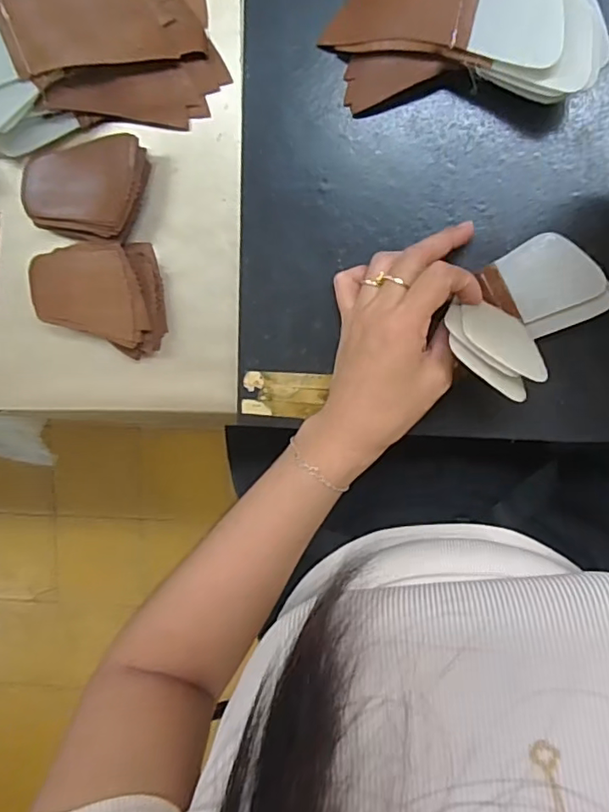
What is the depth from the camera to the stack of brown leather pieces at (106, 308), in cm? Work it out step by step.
Edge pixels: (31, 302), (165, 302)
Actual span across the view ≈ 9.7 cm
Span in pixels = 165 - 31 = 134 px
Focal length ≈ 560 px
Depth = focal length × actual span / span in pixels = 560 × 9.7 / 134 = 40.5 cm
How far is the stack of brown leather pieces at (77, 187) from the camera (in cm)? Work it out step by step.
Edge pixels: (20, 185), (147, 185)
Actual span across the view ≈ 8.9 cm
Span in pixels = 147 - 20 = 127 px
Depth = focal length × actual span / span in pixels = 560 × 8.9 / 127 = 39.2 cm
